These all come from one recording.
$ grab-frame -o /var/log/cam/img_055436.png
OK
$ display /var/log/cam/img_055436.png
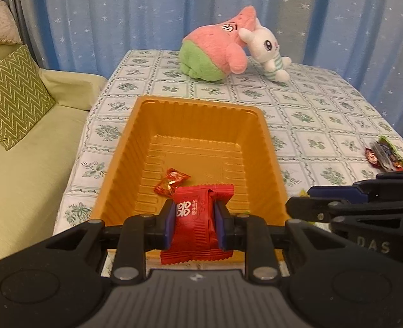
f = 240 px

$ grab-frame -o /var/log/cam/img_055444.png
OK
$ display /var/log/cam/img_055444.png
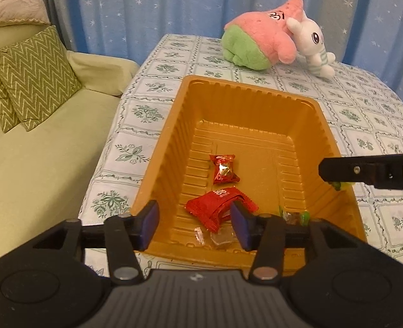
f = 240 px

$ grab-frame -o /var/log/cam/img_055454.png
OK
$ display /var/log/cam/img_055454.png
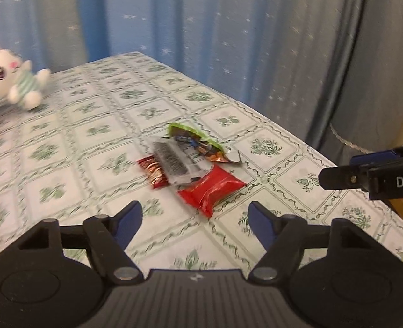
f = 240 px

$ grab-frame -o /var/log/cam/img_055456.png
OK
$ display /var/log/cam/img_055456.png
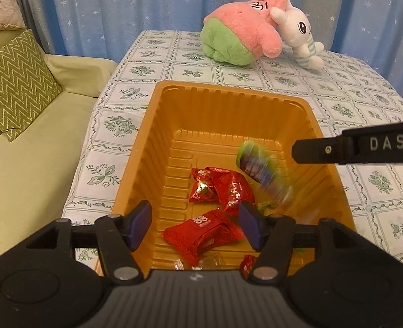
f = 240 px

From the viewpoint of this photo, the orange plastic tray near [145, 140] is 9.2 in away.
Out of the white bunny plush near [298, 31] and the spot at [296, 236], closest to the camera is the spot at [296, 236].
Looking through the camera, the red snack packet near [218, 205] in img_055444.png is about 9.4 in away.
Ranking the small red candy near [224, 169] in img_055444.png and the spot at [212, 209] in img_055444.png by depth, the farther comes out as the small red candy near [224, 169] in img_055444.png.
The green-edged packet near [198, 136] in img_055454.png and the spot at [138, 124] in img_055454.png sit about 4.7 in from each other.
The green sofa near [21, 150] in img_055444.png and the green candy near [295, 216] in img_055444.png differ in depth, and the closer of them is the green candy.
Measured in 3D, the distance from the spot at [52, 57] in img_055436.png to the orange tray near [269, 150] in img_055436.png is 50.3 in.
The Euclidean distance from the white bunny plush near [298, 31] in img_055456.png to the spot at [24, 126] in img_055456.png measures 40.1 in.
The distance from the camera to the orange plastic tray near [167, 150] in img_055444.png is 9.4 in.
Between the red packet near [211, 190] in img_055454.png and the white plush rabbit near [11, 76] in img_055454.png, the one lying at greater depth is the white plush rabbit.
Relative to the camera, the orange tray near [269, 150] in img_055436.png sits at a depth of 12.9 in.
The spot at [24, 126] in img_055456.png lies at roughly 30.5 in from the camera.
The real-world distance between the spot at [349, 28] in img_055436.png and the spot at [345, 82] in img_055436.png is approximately 9.3 in.
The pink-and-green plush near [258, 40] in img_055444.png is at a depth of 18.0 in.
